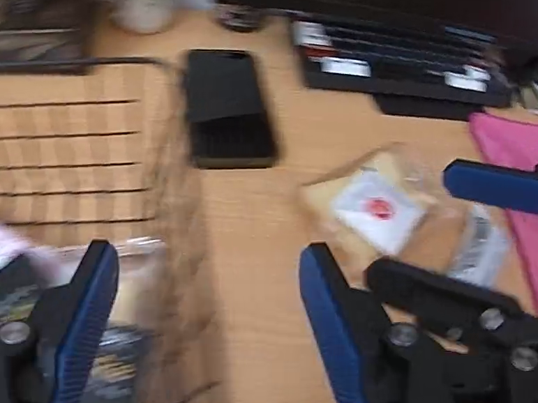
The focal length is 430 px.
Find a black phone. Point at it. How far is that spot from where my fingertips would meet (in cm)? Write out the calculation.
Where the fingertips would meet: at (204, 249), depth ≈ 13.1 cm
Black phone: at (228, 118), depth ≈ 39.3 cm
Forward = object depth - fingertip depth = 39.3 - 13.1 = 26.2 cm
Right of the fingertips ≈ 2.1 cm
Down from the fingertips ≈ -5.2 cm
Straight-line distance = √(forward² + right² + down²) = √(26.2² + 2.1² + (-5.2)²) = 26.8 cm
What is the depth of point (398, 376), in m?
0.07
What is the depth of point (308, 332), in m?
0.27
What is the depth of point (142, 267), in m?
0.26
